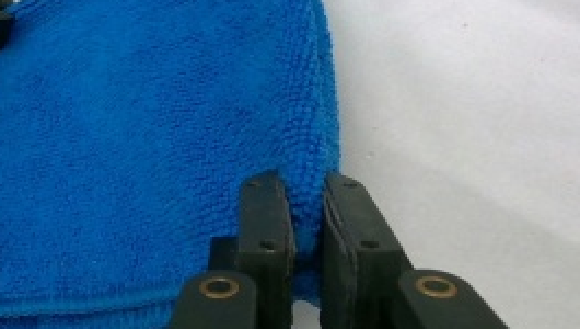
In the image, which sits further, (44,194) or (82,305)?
(44,194)

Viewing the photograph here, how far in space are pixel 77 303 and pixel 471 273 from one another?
11.0 centimetres

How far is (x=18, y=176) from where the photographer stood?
0.569 feet

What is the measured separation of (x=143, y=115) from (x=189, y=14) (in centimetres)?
4.7

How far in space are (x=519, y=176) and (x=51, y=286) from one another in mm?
143

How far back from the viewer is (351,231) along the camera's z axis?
8.0 centimetres

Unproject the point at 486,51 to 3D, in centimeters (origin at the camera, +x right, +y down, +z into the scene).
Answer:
(6.7, -3.8, 16.8)

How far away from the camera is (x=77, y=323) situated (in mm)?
130

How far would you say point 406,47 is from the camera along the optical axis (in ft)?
0.57

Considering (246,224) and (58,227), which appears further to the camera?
(58,227)

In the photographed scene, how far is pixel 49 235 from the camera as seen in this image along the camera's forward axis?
15.6 cm

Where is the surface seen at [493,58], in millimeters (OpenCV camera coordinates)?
(68, -36, 166)

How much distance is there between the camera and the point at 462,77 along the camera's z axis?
0.17 metres

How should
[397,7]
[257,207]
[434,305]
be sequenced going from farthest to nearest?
1. [397,7]
2. [257,207]
3. [434,305]

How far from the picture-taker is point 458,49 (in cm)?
17.0

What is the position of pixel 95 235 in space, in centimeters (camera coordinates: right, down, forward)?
(-6.4, 2.3, 15.1)

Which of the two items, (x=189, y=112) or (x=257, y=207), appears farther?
(x=189, y=112)

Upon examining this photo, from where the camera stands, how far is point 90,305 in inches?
4.91

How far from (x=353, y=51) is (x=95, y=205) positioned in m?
0.11

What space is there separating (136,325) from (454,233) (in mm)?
93

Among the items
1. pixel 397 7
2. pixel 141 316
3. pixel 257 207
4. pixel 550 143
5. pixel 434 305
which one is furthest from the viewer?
pixel 397 7

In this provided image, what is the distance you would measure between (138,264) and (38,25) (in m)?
0.14

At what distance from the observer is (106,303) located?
12.4 centimetres
